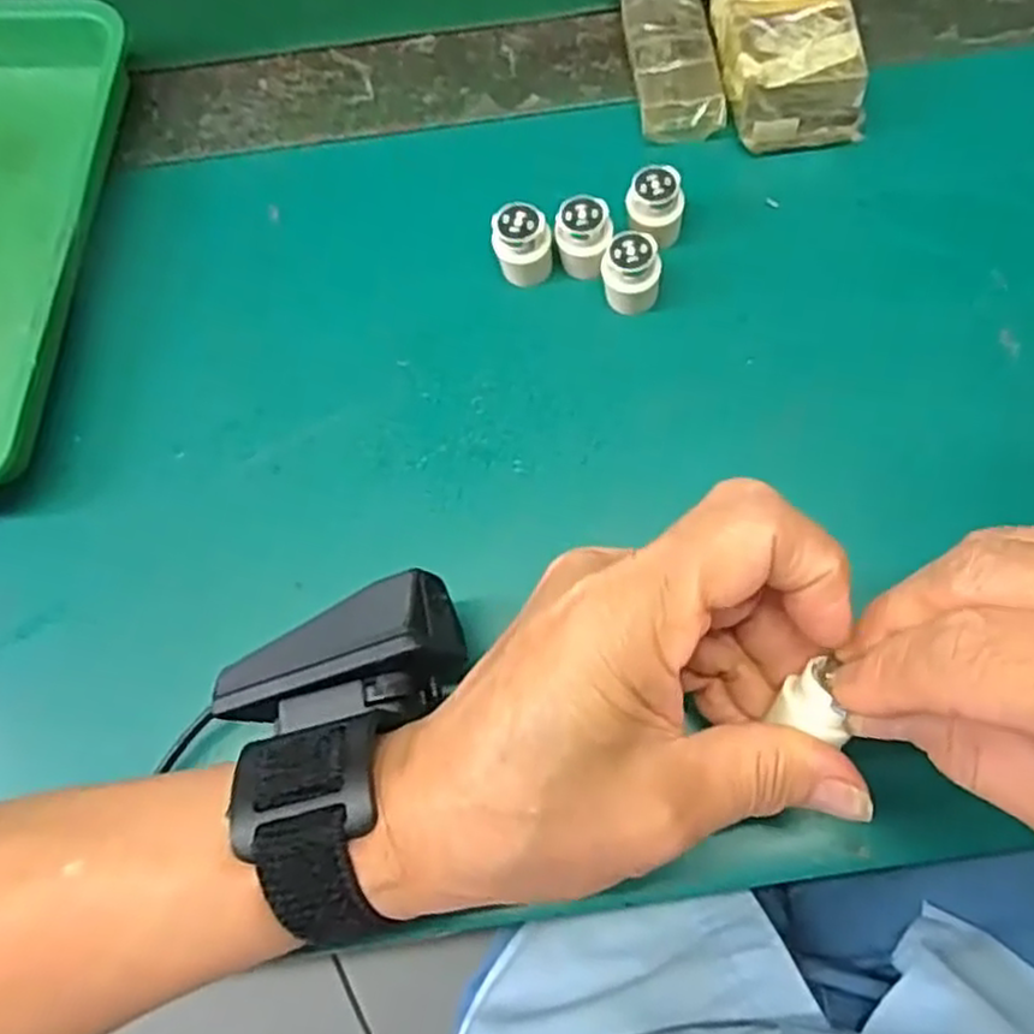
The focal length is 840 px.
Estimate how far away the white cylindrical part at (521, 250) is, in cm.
31.5
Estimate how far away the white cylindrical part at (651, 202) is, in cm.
31.7
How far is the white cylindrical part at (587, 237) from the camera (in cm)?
31.5
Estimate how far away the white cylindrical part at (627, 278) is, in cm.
31.0
